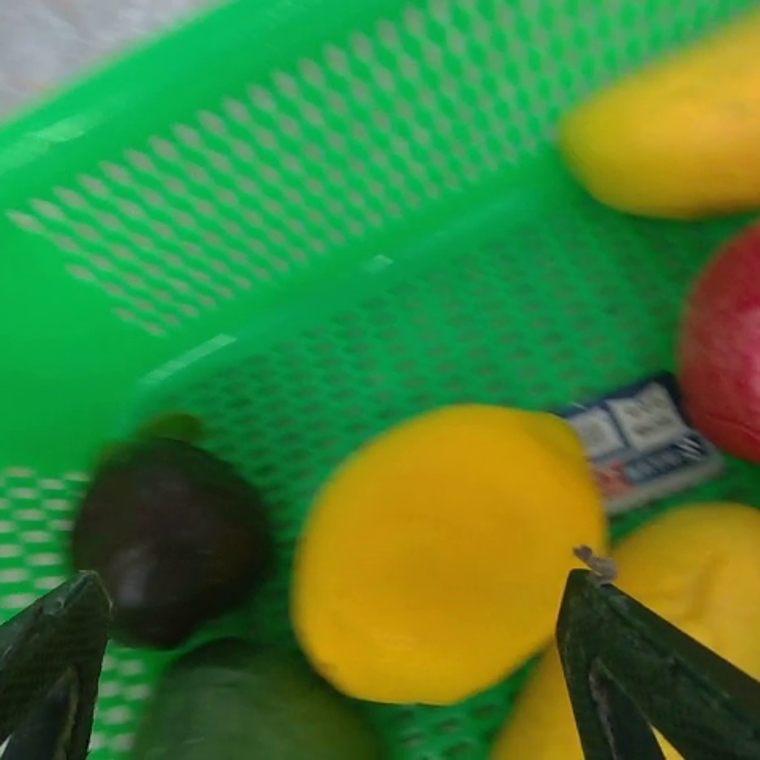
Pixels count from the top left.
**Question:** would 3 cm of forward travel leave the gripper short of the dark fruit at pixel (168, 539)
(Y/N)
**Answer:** Y

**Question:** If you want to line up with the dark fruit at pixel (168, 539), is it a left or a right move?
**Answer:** Left!

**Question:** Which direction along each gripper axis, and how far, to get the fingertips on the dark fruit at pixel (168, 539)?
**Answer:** You'd move 4.2 cm left, 3.3 cm down and 5.5 cm forward.

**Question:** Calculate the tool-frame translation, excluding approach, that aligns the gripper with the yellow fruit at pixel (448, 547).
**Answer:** Go 2.7 cm right and 2.3 cm down.

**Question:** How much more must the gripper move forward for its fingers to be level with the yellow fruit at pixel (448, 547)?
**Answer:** 4.1 cm.

